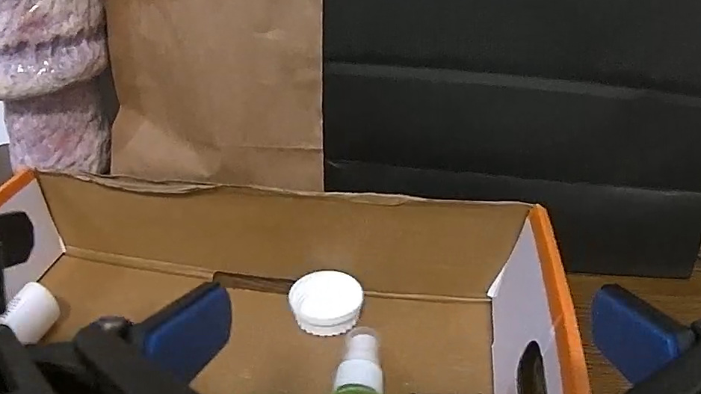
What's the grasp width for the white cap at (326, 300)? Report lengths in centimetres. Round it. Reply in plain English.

Edge to edge, the white cap at (326, 300) spans 4 centimetres.

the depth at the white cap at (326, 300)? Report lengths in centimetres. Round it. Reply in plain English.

The distance between the lens and the white cap at (326, 300) is 30 centimetres.

